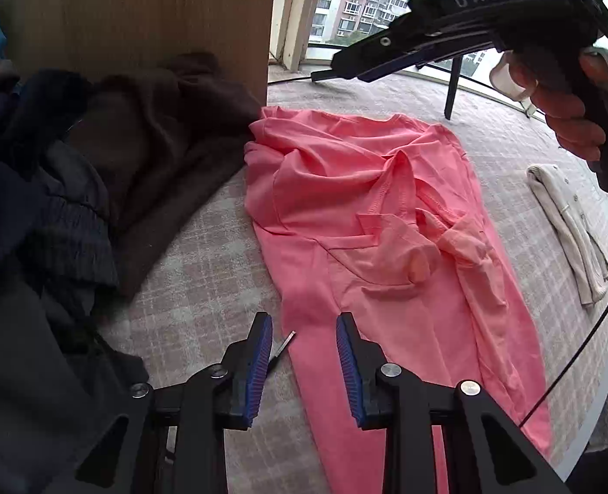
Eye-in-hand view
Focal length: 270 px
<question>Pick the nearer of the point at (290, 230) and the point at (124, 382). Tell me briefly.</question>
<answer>The point at (124, 382) is closer.</answer>
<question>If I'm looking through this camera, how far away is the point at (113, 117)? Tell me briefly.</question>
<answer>Close to 127 mm.</answer>
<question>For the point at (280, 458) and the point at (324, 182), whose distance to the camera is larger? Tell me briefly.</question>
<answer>Looks like the point at (324, 182).</answer>
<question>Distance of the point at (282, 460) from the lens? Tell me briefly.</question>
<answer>About 120 mm.</answer>
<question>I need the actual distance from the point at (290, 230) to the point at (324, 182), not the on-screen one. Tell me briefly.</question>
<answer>It's about 41 mm.</answer>
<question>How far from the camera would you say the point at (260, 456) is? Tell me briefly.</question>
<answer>119 mm, roughly.</answer>
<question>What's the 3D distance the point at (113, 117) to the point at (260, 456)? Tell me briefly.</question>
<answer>roughly 233 mm</answer>
